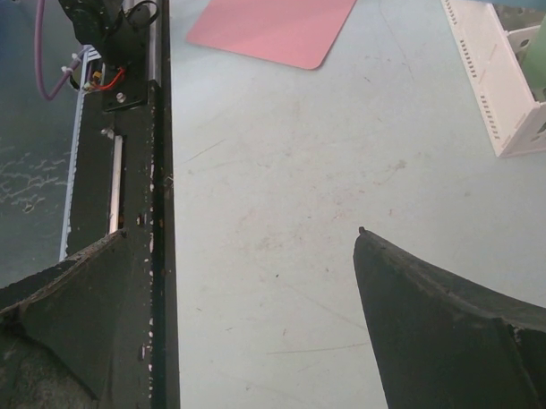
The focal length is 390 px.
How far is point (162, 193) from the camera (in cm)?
48.8
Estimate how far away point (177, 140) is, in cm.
51.2
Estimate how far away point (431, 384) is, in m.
0.087
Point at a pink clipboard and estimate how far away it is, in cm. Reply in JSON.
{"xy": [273, 20], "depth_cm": 55.0}
